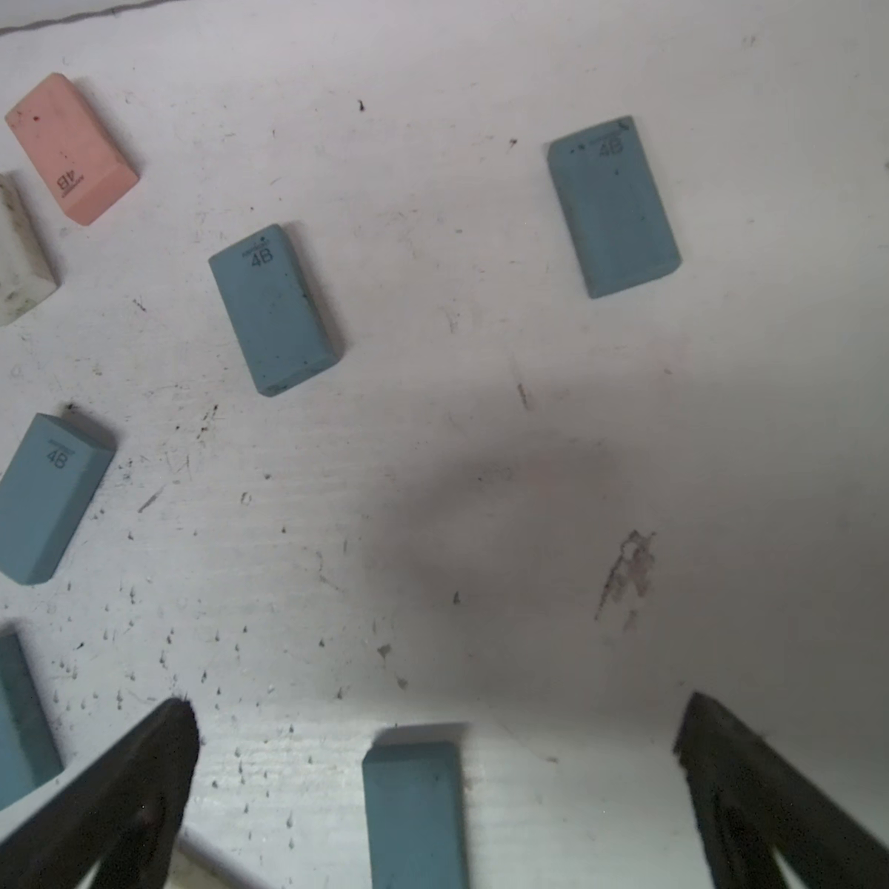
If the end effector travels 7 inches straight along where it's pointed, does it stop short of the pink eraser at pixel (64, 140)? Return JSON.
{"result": false}
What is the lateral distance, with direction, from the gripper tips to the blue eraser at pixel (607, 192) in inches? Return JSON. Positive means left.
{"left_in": -1.9}
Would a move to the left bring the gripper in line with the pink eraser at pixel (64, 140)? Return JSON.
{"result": true}
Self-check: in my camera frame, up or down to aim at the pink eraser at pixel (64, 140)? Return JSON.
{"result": "up"}
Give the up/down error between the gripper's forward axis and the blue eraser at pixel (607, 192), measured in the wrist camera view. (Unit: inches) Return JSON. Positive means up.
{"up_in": 3.3}
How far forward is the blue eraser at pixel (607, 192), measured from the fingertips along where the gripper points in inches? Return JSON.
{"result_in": 3.7}
